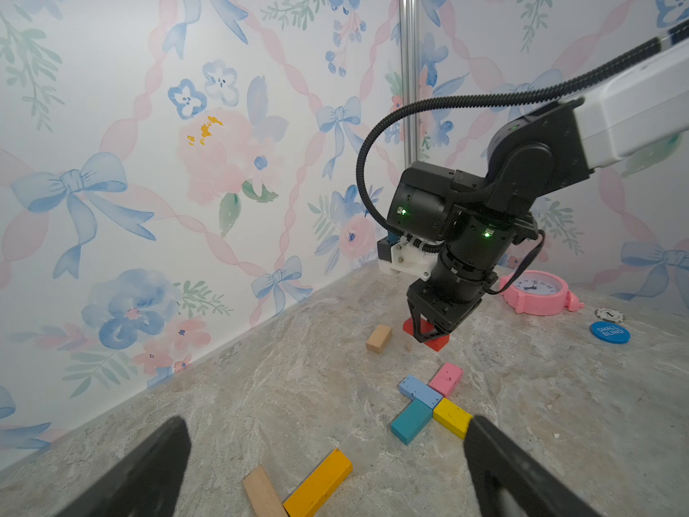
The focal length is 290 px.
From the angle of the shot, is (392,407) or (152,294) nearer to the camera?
(392,407)

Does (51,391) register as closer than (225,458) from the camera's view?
No

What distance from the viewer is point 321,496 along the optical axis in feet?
1.115

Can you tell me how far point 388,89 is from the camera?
0.819m

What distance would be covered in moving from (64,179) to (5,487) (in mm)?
447

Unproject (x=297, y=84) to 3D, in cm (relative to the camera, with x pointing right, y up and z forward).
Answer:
(-10.7, 36.3, 64.8)

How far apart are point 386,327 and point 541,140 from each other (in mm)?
421

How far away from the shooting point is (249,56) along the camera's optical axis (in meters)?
0.570

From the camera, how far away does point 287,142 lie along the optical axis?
0.662 meters

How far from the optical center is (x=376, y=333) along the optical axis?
1.894 ft

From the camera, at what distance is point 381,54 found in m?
0.776

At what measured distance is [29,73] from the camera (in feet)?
1.258

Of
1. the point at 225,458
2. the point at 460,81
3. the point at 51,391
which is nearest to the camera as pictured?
the point at 225,458

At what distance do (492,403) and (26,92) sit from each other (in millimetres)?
789

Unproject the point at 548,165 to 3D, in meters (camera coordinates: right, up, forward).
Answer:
(0.158, 0.068, 0.236)

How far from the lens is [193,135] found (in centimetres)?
53.6

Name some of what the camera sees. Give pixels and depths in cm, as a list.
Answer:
- pink toy clock (539, 293): 60.7 cm
- blue chip (610, 332): 51.8 cm

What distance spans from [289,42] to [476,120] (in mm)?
477
